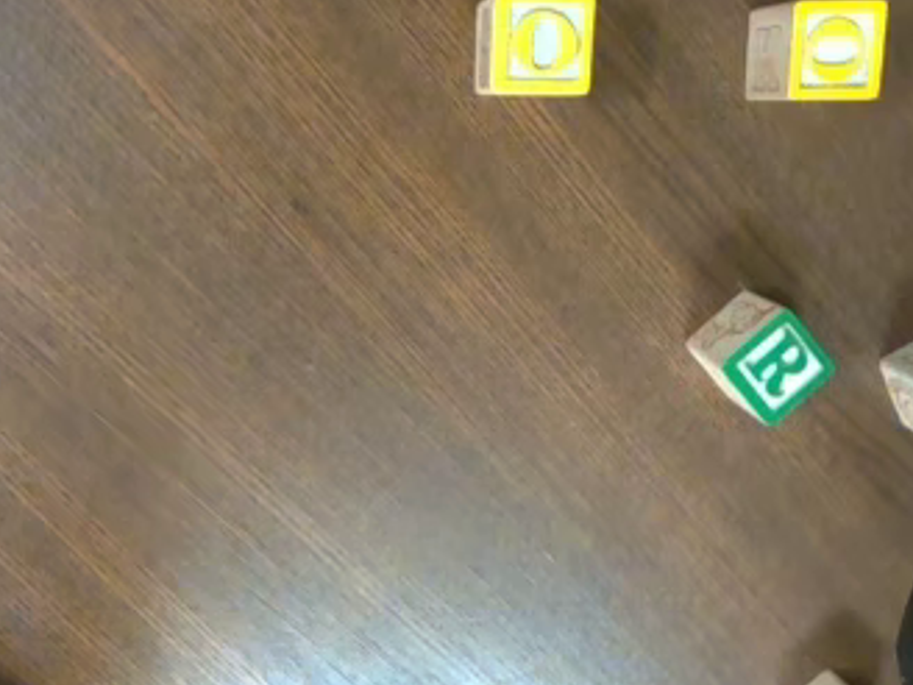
- If a spotlight sweeping sideways lit the block at (533, 20) first and then the cube at (819, 40), which way was it moving, left or right?
= right
- To push the cube at (819, 40) off the nearer of the photo's left and right edges, which side of it do I poke, right or left?
= left
